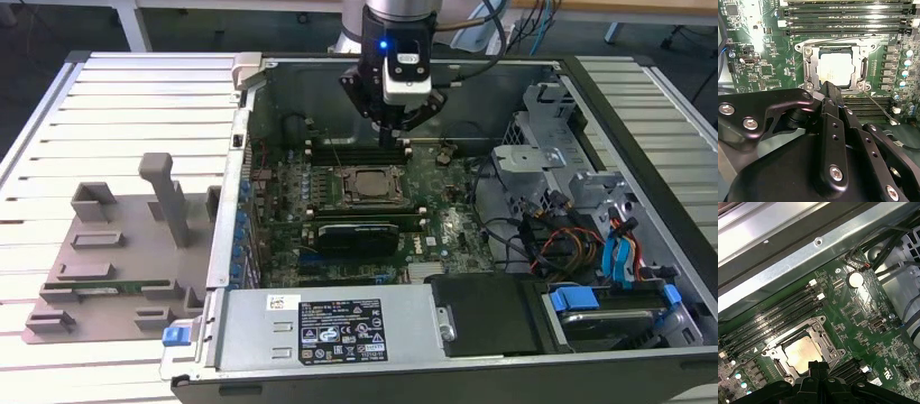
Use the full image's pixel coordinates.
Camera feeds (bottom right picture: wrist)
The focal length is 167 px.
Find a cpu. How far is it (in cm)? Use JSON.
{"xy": [801, 352], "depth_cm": 23.0}
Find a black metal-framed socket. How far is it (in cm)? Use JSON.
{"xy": [821, 328], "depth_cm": 23.2}
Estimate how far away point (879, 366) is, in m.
0.244
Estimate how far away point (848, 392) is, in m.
0.097
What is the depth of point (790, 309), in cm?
23.3
